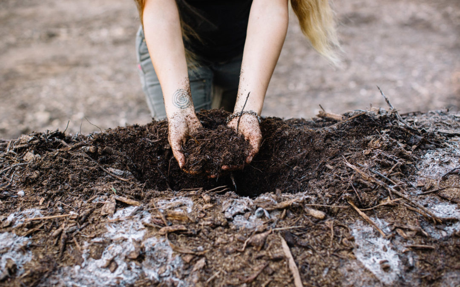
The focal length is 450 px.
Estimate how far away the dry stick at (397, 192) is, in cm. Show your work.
Edges: (344, 162), (441, 220)
Actual size ≈ 19.9 cm
Apparent size = sqrt((441 - 344)^2 + (220 - 162)^2) = 113 px
Depth = focal length * actual size / apparent size = 450 * 19.9 / 113 = 79.2 cm
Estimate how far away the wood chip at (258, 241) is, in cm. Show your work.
Edges: (270, 230), (258, 250)
Actual size ≈ 3.9 cm
Apparent size = sqrt((270 - 258)^2 + (250 - 230)^2) = 23 px
Depth = focal length * actual size / apparent size = 450 * 3.9 / 23 = 76.3 cm
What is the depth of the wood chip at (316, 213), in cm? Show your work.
Edges: (304, 209), (325, 216)
Actual size ≈ 3.8 cm
Apparent size = sqrt((325 - 304)^2 + (216 - 209)^2) = 22 px
Depth = focal length * actual size / apparent size = 450 * 3.8 / 22 = 77.7 cm
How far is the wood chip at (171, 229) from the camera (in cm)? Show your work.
Edges: (158, 232), (185, 226)
Actual size ≈ 4.7 cm
Apparent size = sqrt((185 - 158)^2 + (232 - 226)^2) = 28 px
Depth = focal length * actual size / apparent size = 450 * 4.7 / 28 = 75.5 cm
